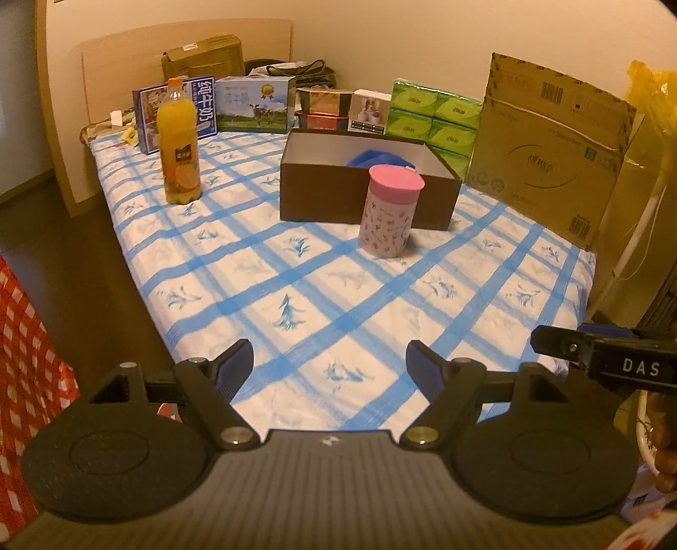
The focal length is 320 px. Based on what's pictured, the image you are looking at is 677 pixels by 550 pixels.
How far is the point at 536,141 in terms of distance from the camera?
0.61 metres

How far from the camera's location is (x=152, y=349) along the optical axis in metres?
0.93

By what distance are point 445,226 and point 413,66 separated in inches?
43.83

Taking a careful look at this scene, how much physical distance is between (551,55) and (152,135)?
4.813 ft

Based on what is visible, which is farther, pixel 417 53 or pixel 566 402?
pixel 417 53

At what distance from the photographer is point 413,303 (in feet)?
1.48

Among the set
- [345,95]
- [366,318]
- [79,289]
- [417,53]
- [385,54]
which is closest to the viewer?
[366,318]

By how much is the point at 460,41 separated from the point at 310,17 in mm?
1031

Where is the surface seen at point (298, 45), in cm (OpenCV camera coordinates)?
(-20.3, -145.9, 170.1)

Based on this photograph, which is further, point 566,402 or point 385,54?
point 385,54

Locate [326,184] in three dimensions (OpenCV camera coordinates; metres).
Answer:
(-0.006, -0.146, 0.545)

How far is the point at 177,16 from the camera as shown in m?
1.16

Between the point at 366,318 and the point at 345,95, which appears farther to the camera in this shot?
the point at 345,95

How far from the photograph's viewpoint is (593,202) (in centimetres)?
55.0

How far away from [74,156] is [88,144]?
398mm

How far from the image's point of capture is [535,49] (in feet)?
2.63

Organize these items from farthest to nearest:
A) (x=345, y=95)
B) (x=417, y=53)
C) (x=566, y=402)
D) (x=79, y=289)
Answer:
(x=417, y=53) → (x=79, y=289) → (x=345, y=95) → (x=566, y=402)

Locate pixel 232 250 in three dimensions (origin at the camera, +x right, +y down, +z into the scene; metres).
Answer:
(-0.162, -0.028, 0.510)

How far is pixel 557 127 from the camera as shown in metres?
0.55

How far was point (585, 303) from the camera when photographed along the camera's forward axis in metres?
0.51

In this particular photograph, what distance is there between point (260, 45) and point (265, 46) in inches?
1.27

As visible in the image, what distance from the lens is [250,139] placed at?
38.52 inches

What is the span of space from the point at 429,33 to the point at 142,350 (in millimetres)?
1766
